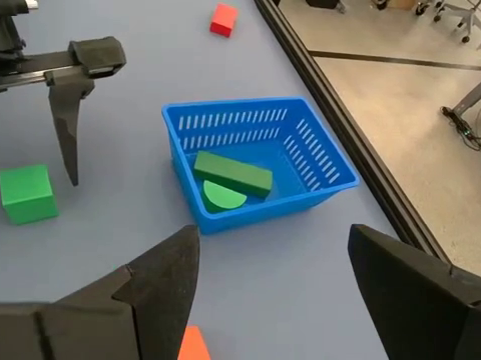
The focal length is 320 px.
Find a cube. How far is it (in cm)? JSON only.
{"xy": [26, 193], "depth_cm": 21.7}
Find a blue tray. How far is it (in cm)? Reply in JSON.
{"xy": [262, 165], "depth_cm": 33.4}
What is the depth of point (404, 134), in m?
2.000
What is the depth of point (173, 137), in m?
0.249
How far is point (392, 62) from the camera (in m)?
2.524
